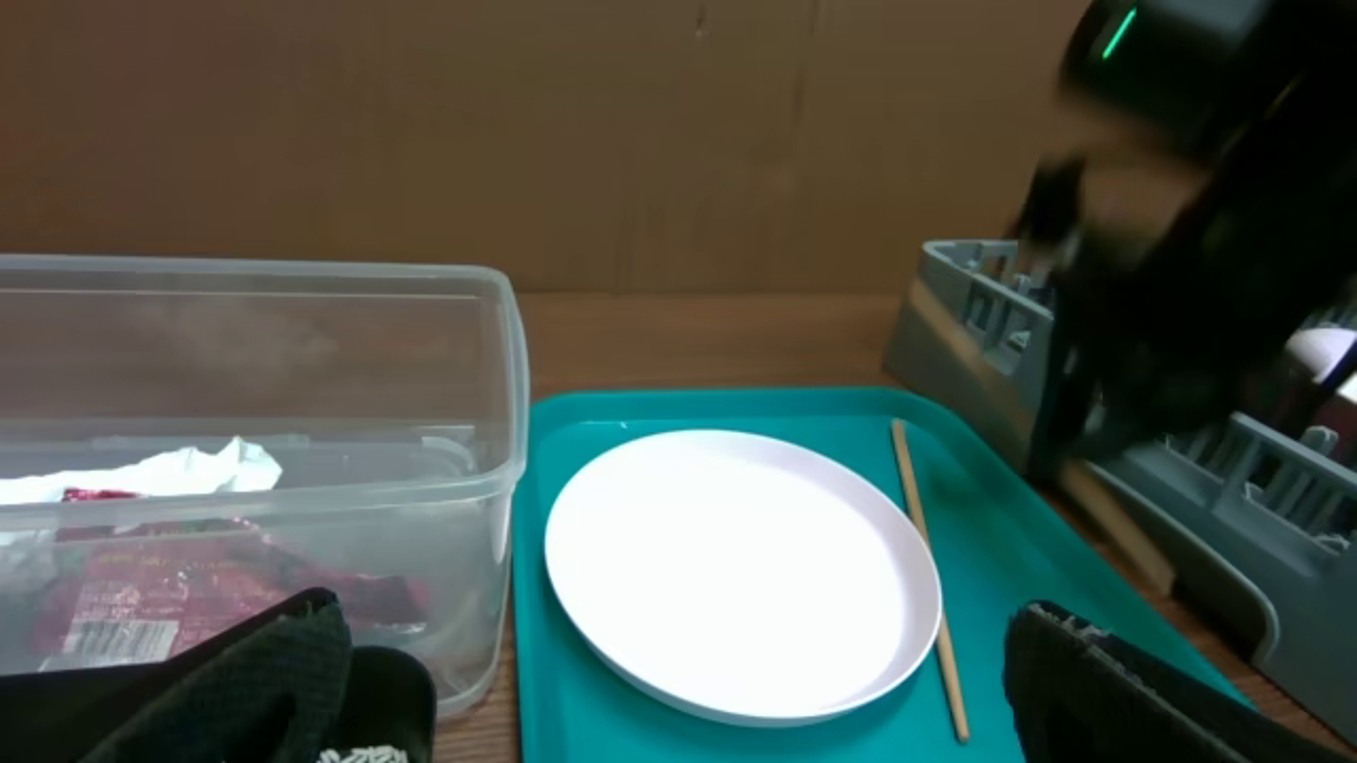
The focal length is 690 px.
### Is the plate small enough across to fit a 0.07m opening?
No.

